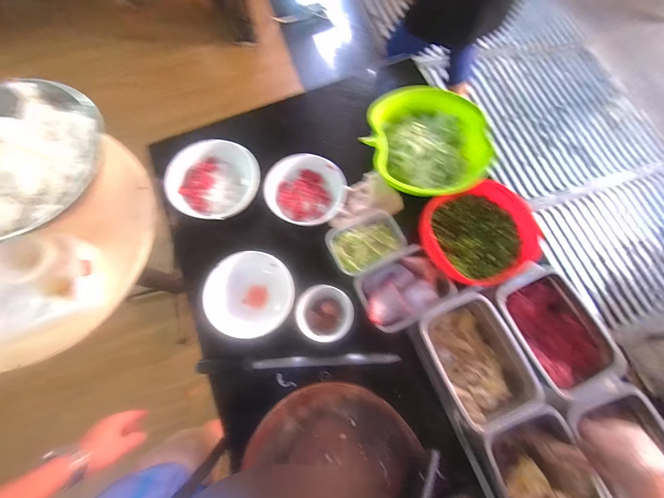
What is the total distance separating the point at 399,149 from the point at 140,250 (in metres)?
0.63

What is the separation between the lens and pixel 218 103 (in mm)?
1760

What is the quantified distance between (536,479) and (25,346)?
93.4cm

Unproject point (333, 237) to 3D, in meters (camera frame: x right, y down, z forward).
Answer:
(0.003, -0.025, 0.612)

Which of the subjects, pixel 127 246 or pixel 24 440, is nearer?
pixel 127 246

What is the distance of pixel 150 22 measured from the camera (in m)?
1.75

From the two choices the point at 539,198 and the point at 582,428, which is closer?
the point at 582,428

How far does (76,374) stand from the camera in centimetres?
121.4

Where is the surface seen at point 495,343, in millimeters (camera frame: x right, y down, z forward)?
(322, 185, 552)

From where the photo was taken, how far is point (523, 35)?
1.75m

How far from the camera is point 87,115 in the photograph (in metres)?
0.58

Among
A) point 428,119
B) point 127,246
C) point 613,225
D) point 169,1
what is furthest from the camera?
point 169,1

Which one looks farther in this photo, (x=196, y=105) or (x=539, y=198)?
(x=196, y=105)

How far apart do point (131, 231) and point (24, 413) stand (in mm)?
1165

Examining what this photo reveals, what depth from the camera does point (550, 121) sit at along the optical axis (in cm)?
154.9

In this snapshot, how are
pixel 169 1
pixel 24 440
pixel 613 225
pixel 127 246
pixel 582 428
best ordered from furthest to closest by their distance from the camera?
pixel 169 1 > pixel 613 225 > pixel 24 440 > pixel 127 246 > pixel 582 428

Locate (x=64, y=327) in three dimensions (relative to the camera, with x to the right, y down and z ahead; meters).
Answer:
(-0.521, 0.153, 0.547)

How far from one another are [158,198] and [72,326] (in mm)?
315

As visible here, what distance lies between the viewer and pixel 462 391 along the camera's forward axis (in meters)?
0.52

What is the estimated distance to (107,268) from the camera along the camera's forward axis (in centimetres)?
57.4

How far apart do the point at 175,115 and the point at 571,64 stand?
2440mm

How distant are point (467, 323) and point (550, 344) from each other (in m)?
0.15

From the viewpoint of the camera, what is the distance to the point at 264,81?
1706mm
